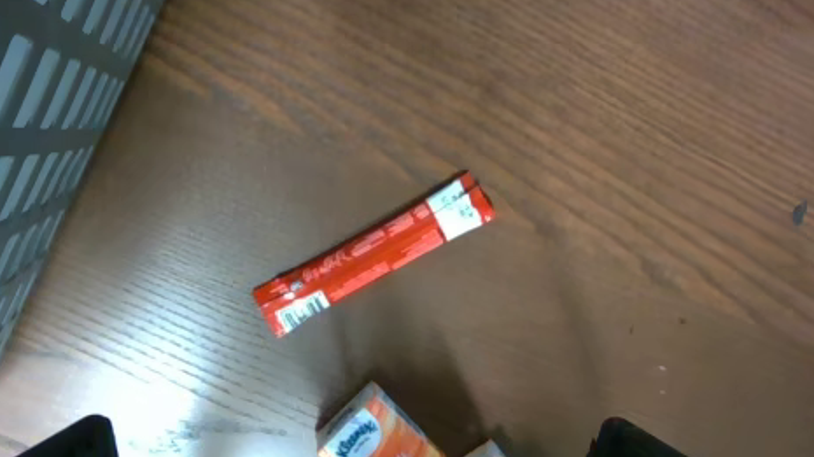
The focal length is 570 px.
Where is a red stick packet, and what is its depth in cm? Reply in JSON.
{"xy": [447, 212], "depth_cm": 35.8}
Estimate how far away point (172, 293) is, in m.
0.356
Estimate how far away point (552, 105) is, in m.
0.362
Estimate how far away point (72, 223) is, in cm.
34.4
